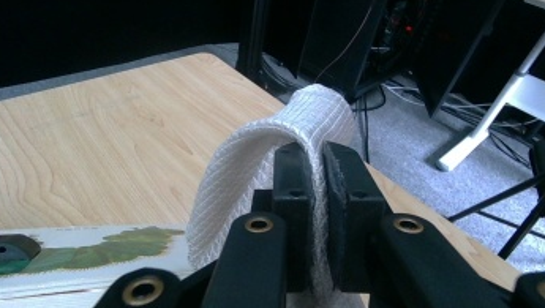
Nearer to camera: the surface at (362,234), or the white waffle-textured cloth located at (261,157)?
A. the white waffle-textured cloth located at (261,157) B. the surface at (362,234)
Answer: B
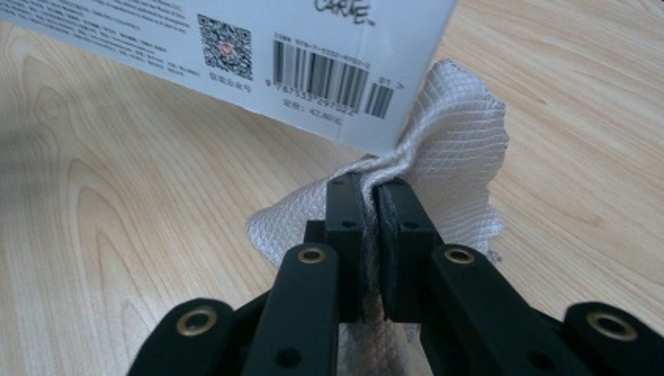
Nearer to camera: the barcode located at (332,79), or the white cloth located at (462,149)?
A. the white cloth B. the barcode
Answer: B
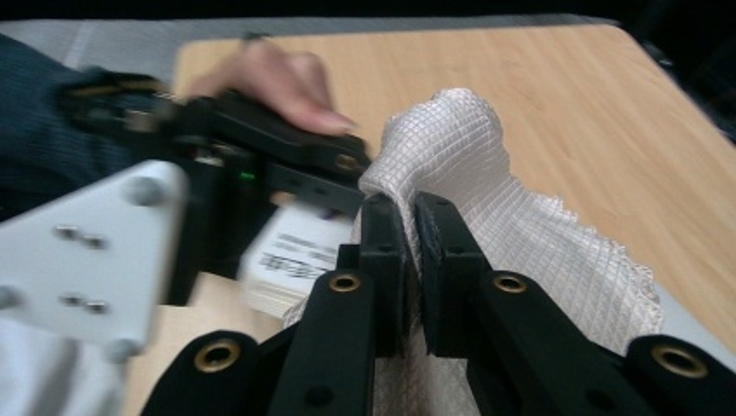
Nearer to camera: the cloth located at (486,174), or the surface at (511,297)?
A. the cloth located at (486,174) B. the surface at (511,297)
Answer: B
